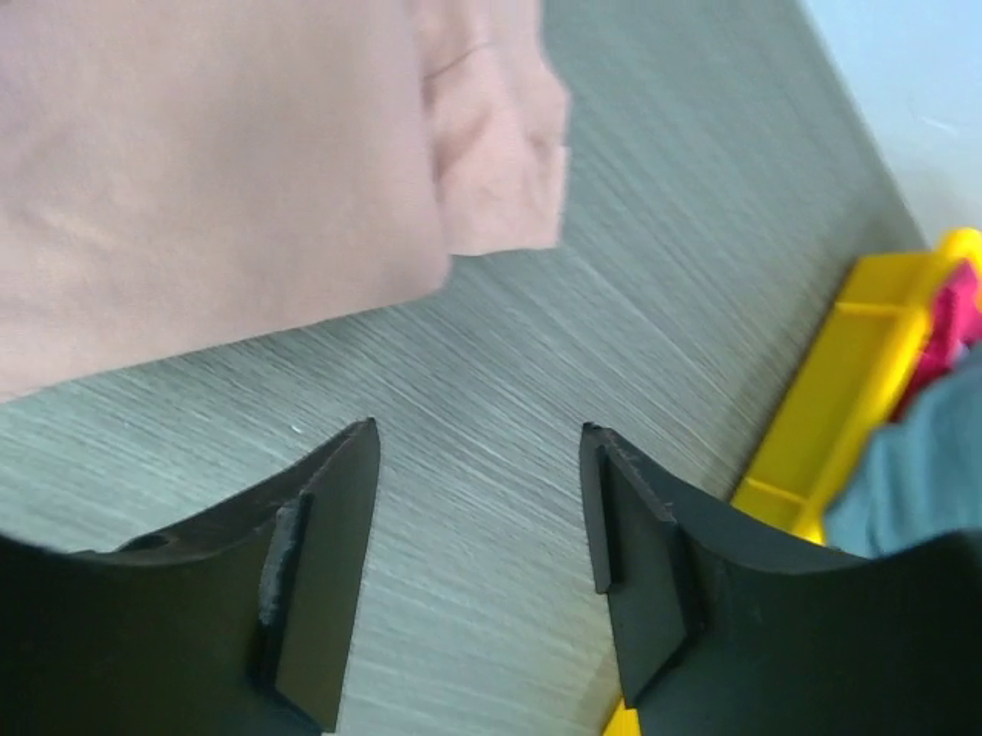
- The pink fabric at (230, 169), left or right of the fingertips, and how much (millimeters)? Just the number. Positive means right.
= -70
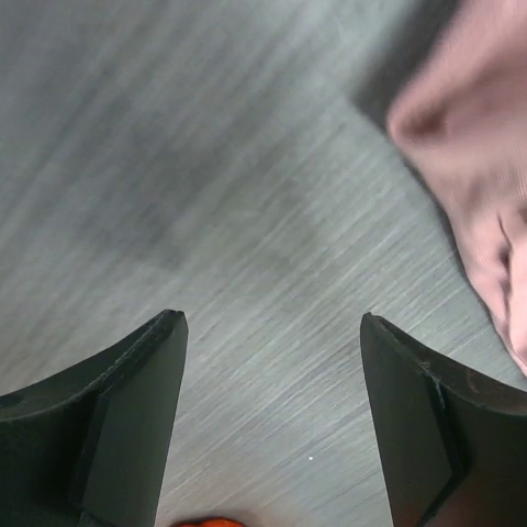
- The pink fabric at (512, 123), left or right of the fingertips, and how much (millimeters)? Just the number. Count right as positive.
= +79
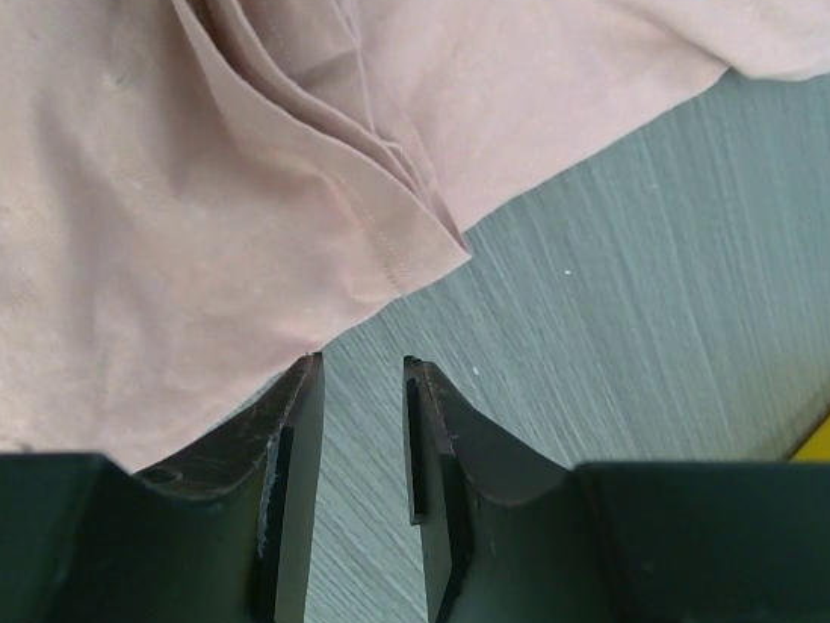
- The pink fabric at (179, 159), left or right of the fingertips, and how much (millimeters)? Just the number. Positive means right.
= -52
